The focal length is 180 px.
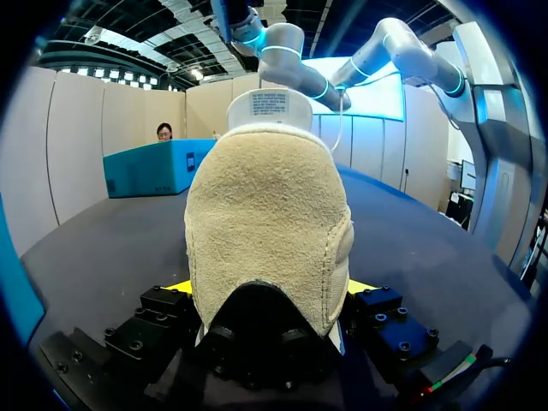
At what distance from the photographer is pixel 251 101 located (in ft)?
0.420

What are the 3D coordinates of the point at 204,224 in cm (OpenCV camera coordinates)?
(-2.7, 0.6, 6.8)

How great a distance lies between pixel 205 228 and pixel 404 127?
8.646ft

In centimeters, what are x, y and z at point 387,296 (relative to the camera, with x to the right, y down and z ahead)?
(5.1, 3.9, 6.2)

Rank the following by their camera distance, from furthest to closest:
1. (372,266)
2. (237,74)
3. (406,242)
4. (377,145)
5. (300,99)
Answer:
(237,74) > (377,145) > (406,242) > (372,266) > (300,99)

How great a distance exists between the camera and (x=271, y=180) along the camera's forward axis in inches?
2.50

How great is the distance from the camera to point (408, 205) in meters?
0.343

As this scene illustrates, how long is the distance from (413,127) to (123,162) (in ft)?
9.259

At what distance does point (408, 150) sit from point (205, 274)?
264.4 centimetres

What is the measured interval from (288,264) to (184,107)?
3.221 meters

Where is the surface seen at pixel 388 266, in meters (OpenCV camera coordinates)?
(0.125, 0.061, 0.159)

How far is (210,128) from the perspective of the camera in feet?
7.688

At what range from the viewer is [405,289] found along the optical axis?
12.4cm

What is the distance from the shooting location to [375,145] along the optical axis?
1.902 m

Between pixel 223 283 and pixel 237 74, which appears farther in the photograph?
pixel 237 74

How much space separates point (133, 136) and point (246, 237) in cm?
250.8

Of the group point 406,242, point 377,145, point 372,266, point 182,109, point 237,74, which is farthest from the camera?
point 237,74

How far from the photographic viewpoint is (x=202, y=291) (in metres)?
0.066

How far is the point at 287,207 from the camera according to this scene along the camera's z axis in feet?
0.210

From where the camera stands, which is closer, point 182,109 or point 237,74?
point 182,109

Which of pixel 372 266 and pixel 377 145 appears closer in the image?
pixel 372 266

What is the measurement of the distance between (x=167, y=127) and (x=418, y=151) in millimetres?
3180

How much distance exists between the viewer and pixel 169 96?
2.044 meters
